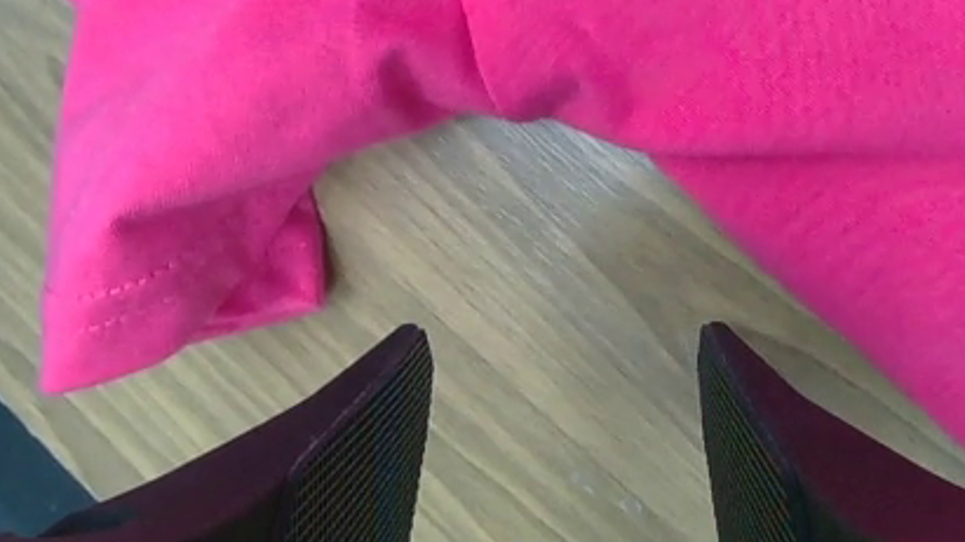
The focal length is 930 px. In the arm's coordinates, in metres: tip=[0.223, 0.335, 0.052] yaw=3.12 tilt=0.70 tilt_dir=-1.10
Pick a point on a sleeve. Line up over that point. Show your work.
Sleeve: at (167, 289)
Spot straight below the gripper: (633, 280)
Gap right in the image ≈ -0.085 m
Gap up in the image ≈ -0.002 m
Image right, in the arm's axes = (cos(yaw), sin(yaw)) = (cos(3.12), sin(3.12)) = (-1.000, 0.022)
Image up, in the arm's axes = (-sin(yaw), cos(yaw)) = (-0.022, -1.000)
Move = gap right × image right + gap up × image up = -0.085 × (-1.000, 0.022) + (-0.002) × (-0.022, -1.000) = (0.085, 0.000) m
Target = tip + move = (0.223, 0.335) + (0.085, 0.000) = (0.308, 0.335) m
Distance to move = √(0.085² + 0.000²) = 0.085 m
Lined up before moving (within 0.02 m)? 0.085 ≥ 0.02, so no
